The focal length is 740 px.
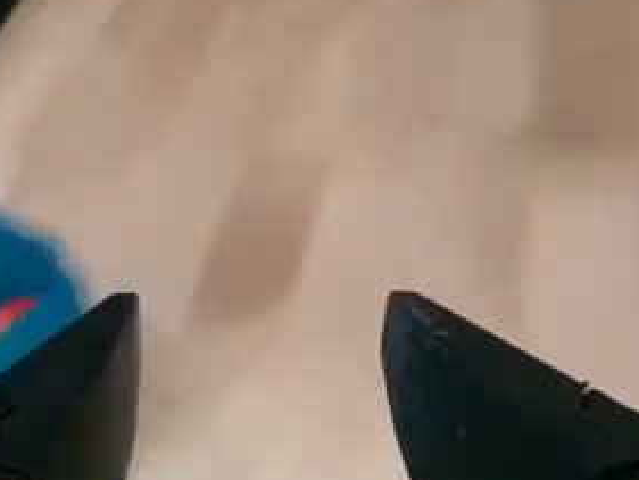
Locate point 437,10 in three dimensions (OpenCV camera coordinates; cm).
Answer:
(6.6, -13.2, 43.2)

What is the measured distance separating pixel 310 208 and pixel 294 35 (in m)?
0.143

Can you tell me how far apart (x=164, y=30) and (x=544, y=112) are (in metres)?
0.256

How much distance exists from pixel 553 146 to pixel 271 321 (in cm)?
15.0

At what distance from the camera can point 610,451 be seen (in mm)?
68

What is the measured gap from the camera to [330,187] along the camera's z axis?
0.361 meters

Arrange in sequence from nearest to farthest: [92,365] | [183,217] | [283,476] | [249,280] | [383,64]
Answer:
1. [92,365]
2. [283,476]
3. [249,280]
4. [183,217]
5. [383,64]

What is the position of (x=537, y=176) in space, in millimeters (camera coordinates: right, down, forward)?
(93, -28, 341)

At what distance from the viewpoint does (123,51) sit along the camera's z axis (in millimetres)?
481

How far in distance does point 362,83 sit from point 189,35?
137 mm

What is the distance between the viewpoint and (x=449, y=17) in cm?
42.5

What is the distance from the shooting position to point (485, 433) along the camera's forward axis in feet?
0.265

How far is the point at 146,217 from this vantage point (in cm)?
37.6

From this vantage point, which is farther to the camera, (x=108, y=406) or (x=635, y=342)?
(x=635, y=342)

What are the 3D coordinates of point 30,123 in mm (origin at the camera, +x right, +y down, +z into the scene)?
(-187, -75, 451)

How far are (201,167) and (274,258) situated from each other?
0.263 feet

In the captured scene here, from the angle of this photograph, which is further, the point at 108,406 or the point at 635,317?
the point at 635,317

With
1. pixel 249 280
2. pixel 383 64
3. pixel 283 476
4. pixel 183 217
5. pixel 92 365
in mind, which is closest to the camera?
pixel 92 365

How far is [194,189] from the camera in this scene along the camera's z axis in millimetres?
381

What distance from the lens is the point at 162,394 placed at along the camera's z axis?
1.007 feet

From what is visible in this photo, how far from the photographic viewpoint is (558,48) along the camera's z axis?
1.276 feet

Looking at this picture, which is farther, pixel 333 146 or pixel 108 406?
pixel 333 146

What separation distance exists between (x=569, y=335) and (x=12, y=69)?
406 millimetres
